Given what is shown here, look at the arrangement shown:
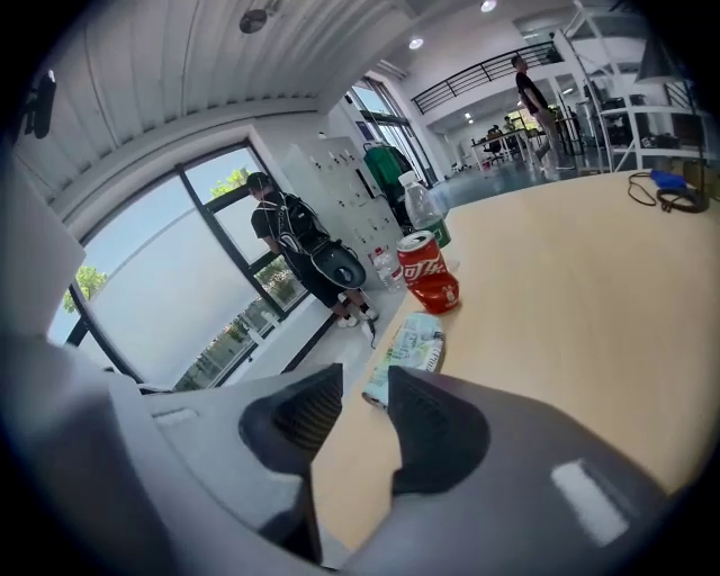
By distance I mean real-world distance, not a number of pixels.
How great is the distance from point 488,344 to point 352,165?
209.4 cm

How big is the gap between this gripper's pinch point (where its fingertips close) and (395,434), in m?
0.137

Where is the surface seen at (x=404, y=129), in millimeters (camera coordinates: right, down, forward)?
(1045, -4327, 3743)

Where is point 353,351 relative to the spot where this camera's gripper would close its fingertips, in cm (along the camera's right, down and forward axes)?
(-10.2, 50.5, 127.2)

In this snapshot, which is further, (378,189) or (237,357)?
(378,189)

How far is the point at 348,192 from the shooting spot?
5.342 ft

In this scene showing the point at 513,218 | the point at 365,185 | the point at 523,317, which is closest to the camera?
the point at 523,317

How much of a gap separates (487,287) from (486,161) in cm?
557.4

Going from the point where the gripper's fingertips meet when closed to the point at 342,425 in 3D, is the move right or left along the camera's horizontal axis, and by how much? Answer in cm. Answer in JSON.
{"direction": "left", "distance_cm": 2.7}

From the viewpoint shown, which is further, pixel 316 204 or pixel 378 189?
pixel 378 189

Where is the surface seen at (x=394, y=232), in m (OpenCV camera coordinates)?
(0.347, -0.669, 2.097)

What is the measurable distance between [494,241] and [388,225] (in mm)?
1811

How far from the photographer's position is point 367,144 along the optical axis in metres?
2.252

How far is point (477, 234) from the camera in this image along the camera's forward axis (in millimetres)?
408

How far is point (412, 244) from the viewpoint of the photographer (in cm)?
22.2

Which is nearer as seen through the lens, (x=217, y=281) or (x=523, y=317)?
(x=523, y=317)

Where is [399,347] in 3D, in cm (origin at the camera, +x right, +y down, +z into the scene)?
(4.5, 8.4, 22.3)

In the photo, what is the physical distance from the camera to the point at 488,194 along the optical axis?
2.252m

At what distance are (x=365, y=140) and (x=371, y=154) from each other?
1.970 feet

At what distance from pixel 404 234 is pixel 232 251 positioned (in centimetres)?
208.7

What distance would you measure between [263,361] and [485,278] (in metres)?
1.754

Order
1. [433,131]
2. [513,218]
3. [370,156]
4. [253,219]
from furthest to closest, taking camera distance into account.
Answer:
[433,131]
[370,156]
[253,219]
[513,218]

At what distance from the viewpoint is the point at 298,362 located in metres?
1.585

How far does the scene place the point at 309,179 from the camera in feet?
4.754

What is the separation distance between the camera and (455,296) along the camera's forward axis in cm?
25.3

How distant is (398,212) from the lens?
2542mm

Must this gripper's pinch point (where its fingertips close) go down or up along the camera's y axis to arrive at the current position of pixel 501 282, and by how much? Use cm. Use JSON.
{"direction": "up", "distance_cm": 5.7}
